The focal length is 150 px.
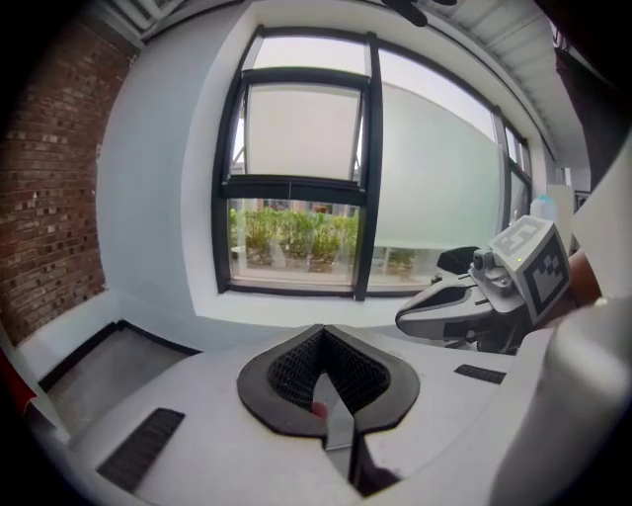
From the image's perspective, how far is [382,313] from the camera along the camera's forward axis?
79.9 centimetres

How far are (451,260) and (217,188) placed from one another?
1.318 metres

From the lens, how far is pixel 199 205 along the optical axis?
2.089 feet

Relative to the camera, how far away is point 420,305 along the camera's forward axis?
156 mm

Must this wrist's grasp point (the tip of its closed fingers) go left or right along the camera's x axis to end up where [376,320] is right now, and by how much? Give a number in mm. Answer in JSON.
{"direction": "right", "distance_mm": 299}

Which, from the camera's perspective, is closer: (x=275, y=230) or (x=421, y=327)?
(x=421, y=327)

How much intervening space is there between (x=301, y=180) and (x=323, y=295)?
71.0 cm

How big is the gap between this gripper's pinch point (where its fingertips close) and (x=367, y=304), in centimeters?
88.2

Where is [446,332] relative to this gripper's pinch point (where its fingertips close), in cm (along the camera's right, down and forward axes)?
(12.2, 3.0, 0.4)

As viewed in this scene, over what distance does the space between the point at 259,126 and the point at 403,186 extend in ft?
3.375

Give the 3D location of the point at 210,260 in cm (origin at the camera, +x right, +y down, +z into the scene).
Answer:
(-64.5, 5.5, 77.2)

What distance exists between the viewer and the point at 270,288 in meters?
0.918

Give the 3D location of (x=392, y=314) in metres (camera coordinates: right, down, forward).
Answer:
(0.423, 0.372, 0.786)

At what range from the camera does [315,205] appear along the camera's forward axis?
913 mm

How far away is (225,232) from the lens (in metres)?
0.870

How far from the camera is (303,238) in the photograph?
3.151 ft

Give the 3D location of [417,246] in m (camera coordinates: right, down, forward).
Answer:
(0.709, -0.033, 0.981)

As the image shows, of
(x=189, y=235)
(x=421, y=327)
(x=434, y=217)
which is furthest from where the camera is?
(x=434, y=217)

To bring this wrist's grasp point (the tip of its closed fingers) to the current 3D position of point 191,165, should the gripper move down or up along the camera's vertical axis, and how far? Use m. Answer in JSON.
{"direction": "up", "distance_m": 0.453}

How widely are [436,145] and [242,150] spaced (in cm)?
140.4

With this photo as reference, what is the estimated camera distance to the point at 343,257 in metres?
1.005

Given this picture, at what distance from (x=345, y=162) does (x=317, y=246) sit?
22.39 inches

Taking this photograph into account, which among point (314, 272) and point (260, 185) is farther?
point (314, 272)

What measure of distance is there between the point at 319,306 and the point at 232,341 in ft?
1.711

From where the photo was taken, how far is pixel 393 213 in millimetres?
905

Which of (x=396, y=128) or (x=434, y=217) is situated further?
(x=434, y=217)

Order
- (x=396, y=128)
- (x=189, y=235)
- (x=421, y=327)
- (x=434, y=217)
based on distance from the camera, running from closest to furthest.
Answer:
(x=421, y=327) → (x=189, y=235) → (x=396, y=128) → (x=434, y=217)
